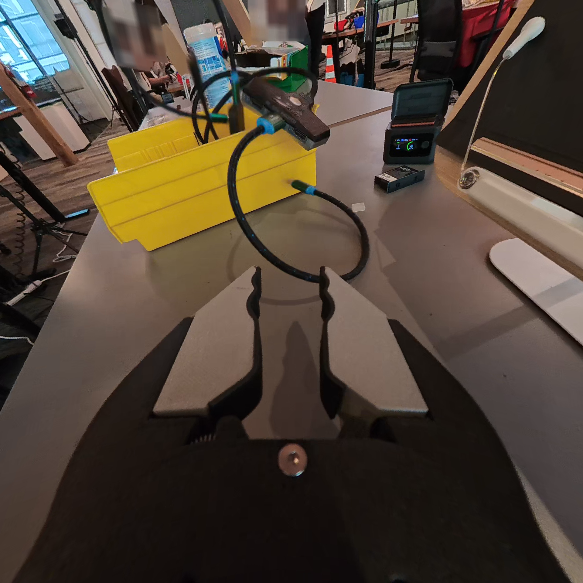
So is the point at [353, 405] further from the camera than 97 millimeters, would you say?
No
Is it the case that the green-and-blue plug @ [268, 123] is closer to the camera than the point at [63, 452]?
No
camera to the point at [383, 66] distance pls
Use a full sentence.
The point at [383, 66] appears at a camera distance of 4736 millimeters.
